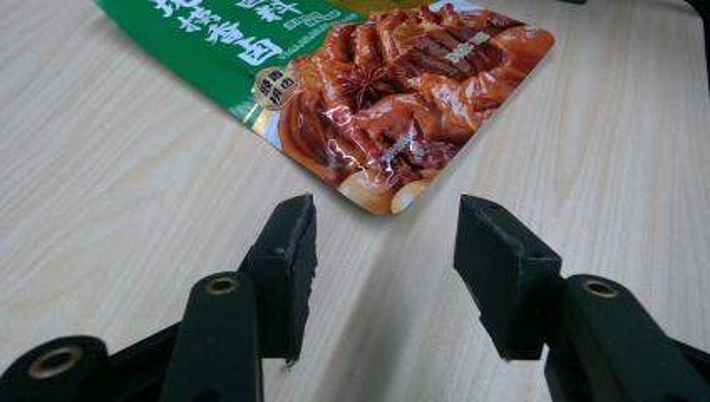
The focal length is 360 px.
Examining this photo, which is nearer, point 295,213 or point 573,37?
point 295,213

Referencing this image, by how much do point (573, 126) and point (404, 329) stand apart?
135 mm

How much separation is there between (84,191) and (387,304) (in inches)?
5.67

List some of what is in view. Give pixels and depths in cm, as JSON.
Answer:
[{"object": "packet", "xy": [377, 82], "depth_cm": 18.1}]

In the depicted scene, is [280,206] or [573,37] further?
[573,37]

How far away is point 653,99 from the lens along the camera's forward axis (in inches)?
7.57

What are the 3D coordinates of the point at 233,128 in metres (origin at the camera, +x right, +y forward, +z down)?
(-0.061, 0.182, -0.037)

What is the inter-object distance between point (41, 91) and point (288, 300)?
214mm

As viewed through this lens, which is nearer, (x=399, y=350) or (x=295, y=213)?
(x=295, y=213)

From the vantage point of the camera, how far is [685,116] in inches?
7.35

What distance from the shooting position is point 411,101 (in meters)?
0.177

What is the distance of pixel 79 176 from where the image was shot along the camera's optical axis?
16.8 centimetres

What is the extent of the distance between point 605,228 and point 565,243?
2.1 centimetres

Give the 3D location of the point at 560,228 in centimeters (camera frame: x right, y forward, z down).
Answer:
(8.7, 15.4, 1.2)

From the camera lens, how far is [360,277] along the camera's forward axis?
0.471 feet

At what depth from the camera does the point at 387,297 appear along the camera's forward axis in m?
0.140

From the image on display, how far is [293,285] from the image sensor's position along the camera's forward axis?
0.243 ft

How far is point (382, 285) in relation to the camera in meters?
0.142
